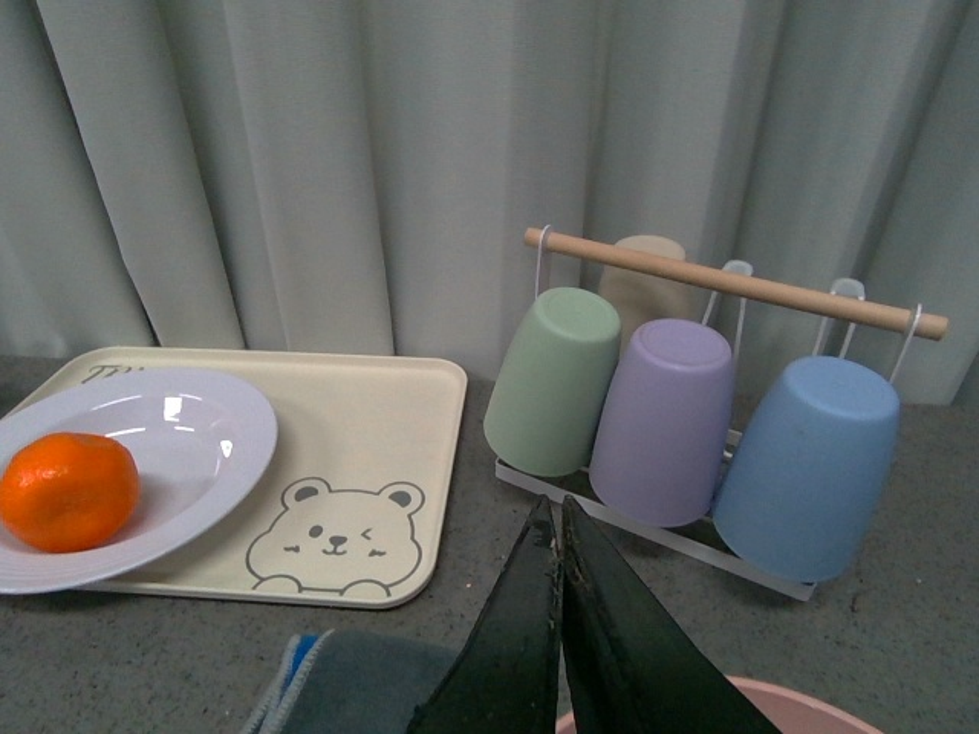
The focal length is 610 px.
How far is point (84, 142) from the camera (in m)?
0.46
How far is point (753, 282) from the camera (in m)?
0.37
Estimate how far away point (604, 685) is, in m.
0.07
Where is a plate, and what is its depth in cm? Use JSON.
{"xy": [199, 428], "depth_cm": 50.9}
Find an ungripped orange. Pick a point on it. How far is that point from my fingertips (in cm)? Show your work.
Where the fingertips would meet: at (538, 511), depth ≈ 10.0 cm
Ungripped orange: at (69, 485), depth ≈ 36.7 cm
Ahead = object depth − fingertip depth = 36.7 − 10.0 = 26.7 cm
Right of the fingertips ≈ -26.4 cm
Down from the fingertips ≈ 4.5 cm
Straight-line distance = √(ahead² + right² + down²) = √(26.7² + (-26.4)² + 4.5²) = 37.8 cm
